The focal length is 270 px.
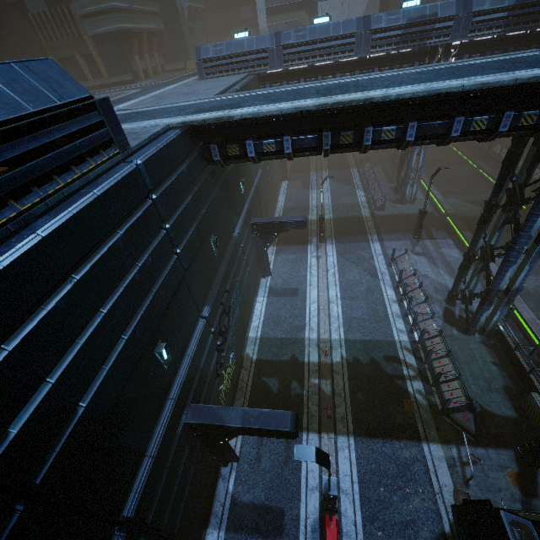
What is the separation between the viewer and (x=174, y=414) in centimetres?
810

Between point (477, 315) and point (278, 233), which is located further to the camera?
point (278, 233)

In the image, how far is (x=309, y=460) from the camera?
267 inches

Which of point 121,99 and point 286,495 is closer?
point 286,495

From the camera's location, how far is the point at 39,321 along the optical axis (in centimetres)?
428

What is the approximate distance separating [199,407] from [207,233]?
6.58m

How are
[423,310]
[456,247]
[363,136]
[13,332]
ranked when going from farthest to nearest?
[456,247], [423,310], [363,136], [13,332]

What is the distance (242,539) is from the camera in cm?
996

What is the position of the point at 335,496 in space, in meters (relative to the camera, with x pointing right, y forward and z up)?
(2.11, 8.73, -7.32)

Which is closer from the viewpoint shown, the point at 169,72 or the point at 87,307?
the point at 87,307

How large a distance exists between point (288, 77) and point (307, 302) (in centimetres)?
1695

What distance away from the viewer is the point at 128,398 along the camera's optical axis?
6516mm

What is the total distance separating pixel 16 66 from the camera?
496 cm

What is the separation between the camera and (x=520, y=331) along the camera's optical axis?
15766 mm

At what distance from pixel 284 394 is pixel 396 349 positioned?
21.5 ft

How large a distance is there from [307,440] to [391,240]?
16532 mm

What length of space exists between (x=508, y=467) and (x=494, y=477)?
0.74 m

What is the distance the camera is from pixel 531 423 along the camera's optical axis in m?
11.5

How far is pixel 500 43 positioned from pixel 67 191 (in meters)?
26.4

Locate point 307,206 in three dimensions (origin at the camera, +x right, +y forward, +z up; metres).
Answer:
(3.95, 28.41, 6.70)

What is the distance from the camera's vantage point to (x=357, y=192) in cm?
2919

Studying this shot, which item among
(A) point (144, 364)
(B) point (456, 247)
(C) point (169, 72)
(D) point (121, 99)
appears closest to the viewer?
(A) point (144, 364)

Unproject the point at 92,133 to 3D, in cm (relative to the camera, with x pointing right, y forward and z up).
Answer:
(-396, 602, 304)
